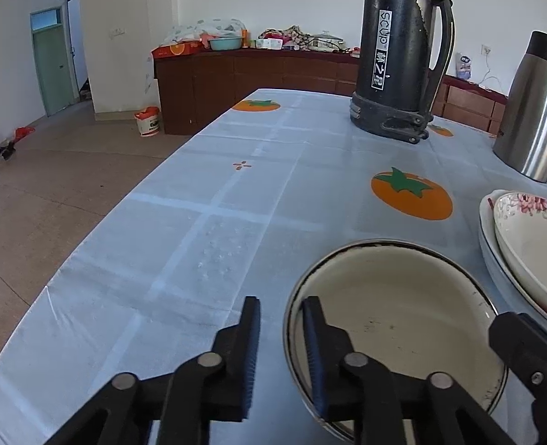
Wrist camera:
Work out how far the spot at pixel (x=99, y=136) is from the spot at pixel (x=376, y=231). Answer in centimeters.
about 329.2 cm
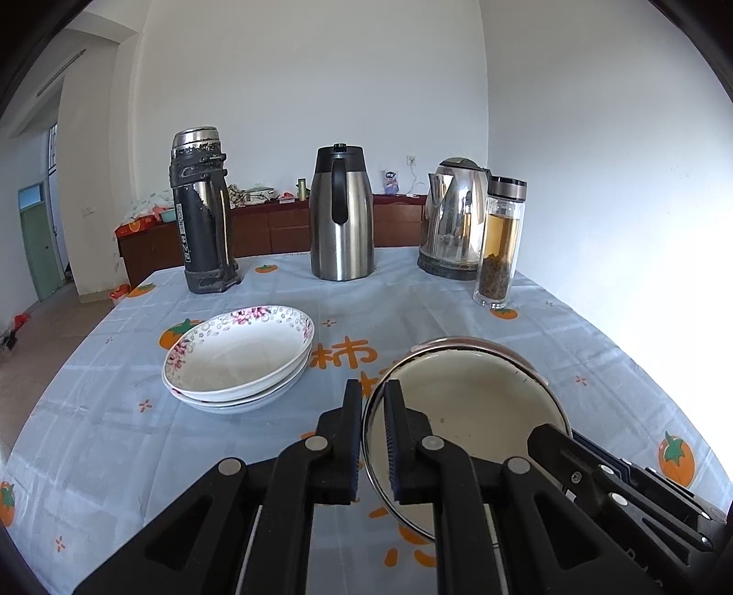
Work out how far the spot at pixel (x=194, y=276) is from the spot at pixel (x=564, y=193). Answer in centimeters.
about 207.5 cm
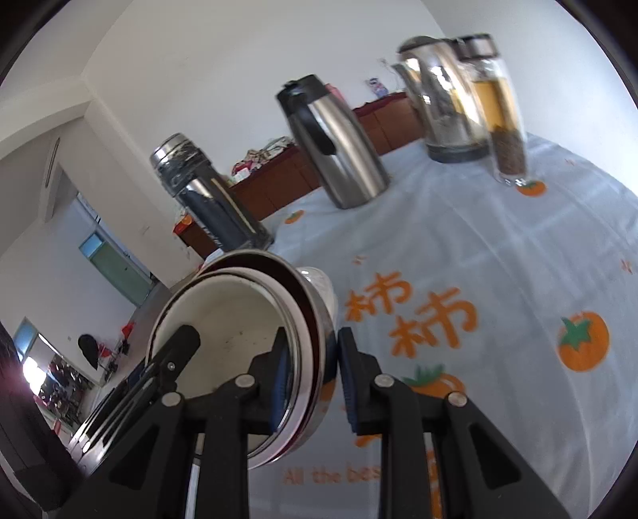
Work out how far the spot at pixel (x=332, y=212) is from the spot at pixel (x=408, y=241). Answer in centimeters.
about 21.6 cm
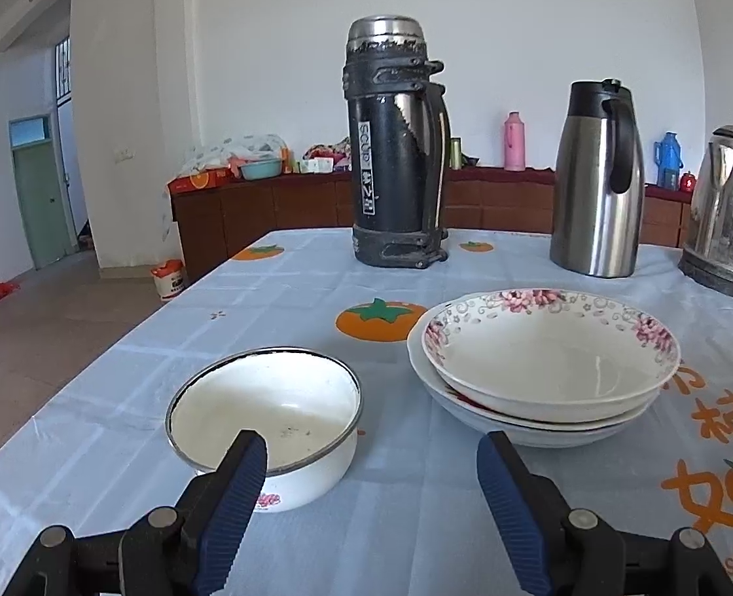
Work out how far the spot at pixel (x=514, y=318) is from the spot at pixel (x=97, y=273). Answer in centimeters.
about 444.4 cm
